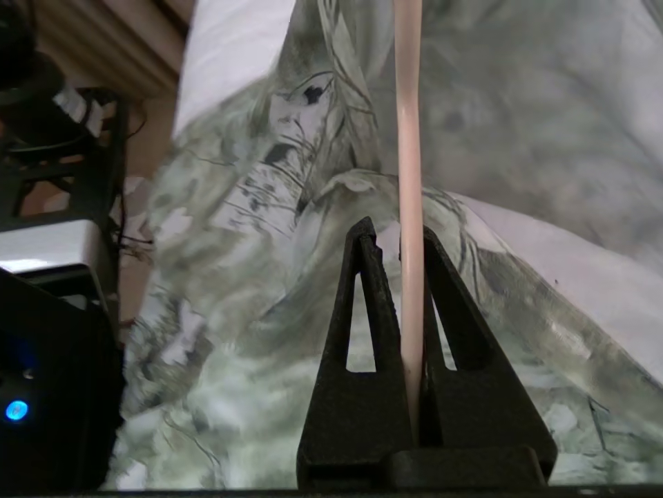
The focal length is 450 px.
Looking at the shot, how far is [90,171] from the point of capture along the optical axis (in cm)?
52.8

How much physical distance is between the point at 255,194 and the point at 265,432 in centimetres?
18.1

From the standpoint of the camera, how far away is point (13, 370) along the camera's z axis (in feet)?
1.16

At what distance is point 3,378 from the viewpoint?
13.45 inches

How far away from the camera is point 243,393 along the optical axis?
25.4 cm

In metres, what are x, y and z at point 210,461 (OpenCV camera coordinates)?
(-0.070, 0.123, 0.259)

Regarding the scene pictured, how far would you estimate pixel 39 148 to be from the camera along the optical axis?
0.53 meters

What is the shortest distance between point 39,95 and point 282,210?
354mm

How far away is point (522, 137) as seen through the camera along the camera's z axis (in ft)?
0.85

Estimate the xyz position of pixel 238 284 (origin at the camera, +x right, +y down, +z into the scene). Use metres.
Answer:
(-0.067, 0.026, 0.326)

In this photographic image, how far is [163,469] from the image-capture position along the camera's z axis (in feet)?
0.92

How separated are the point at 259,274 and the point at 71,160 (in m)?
0.36

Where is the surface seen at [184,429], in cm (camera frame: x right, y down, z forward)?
(-9.1, 11.2, 27.9)

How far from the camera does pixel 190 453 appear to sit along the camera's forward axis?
0.889 ft

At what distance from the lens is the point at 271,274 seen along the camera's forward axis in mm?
320

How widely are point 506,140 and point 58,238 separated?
44.1 centimetres
